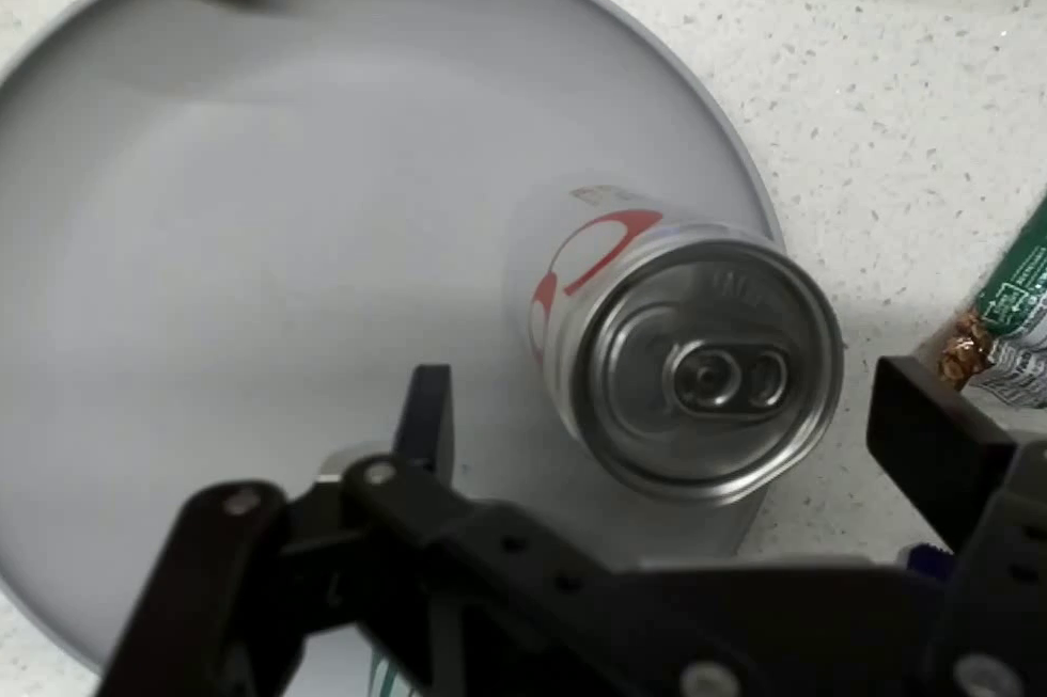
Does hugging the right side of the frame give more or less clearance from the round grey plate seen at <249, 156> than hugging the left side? More.
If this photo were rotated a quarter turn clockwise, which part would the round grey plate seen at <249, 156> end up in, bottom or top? Top.
